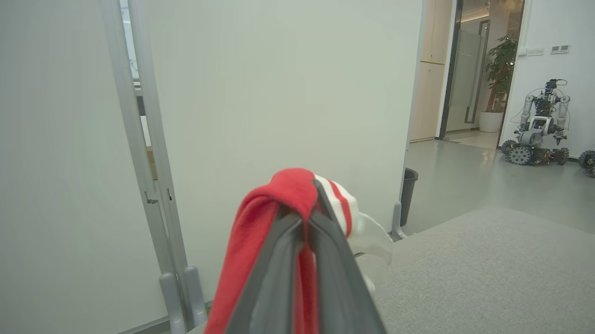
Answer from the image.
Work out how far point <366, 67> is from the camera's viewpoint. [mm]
I'd estimate 849 millimeters.
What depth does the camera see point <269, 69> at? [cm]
Somewhere near 67.7 centimeters.
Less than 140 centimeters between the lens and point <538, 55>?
no
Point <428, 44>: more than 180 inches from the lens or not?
no
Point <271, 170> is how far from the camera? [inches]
Point <271, 170> sits about 29.9 inches away.
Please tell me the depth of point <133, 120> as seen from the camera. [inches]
The camera is 21.8 inches from point <133, 120>.
